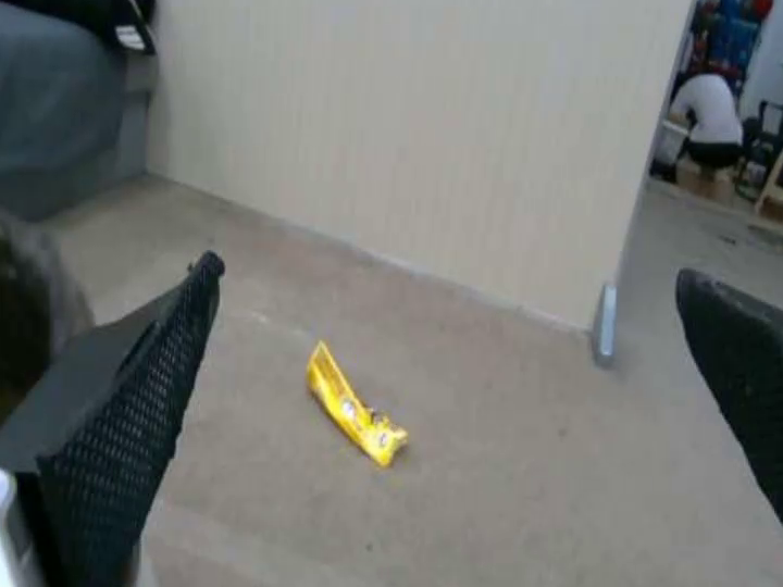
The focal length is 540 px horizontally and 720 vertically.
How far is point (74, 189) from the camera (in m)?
1.145
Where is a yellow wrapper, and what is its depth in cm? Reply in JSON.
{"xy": [377, 436], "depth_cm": 77.2}
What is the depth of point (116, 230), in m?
1.119
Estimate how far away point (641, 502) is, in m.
0.842
